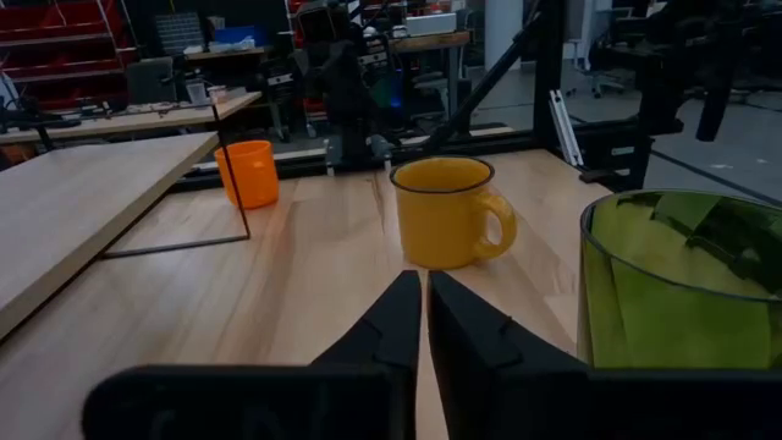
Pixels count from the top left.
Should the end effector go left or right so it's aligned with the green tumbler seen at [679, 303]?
Right.

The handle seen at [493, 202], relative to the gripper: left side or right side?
Right.

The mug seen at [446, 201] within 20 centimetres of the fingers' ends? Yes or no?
No.

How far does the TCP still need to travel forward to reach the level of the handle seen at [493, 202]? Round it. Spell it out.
Twenty-eight centimetres.

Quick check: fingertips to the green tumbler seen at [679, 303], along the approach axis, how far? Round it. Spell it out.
Two centimetres.

